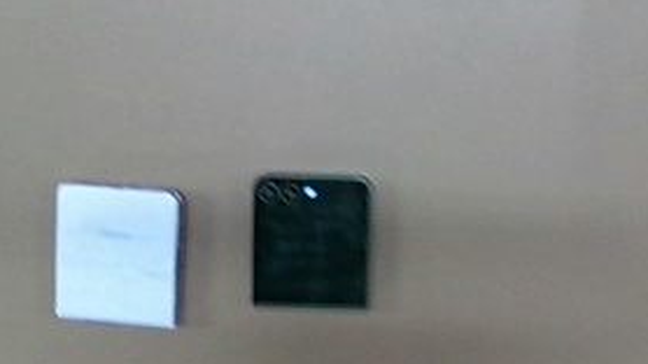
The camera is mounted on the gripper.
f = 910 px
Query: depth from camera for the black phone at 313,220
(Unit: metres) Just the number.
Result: 0.554
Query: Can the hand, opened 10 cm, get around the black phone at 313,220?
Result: Yes
